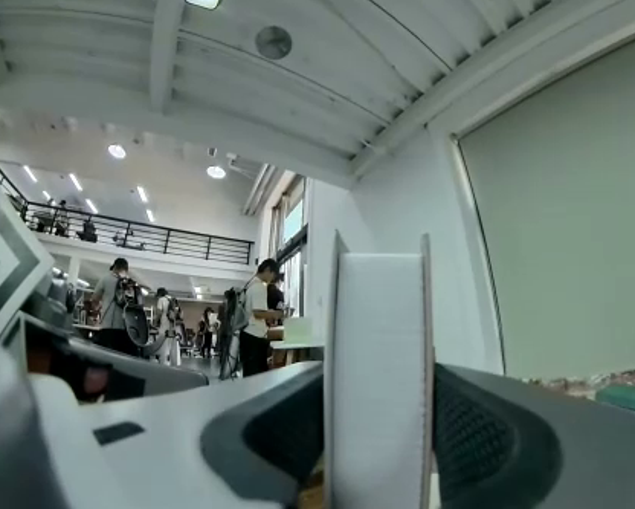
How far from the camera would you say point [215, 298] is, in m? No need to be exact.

about 7.24 m

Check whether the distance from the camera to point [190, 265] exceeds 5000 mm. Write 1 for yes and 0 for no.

1

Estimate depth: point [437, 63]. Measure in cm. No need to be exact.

about 128 cm

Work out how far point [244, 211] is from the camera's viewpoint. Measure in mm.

about 7568 mm

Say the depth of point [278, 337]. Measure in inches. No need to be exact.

about 105 in

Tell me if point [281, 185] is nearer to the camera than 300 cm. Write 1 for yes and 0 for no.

0

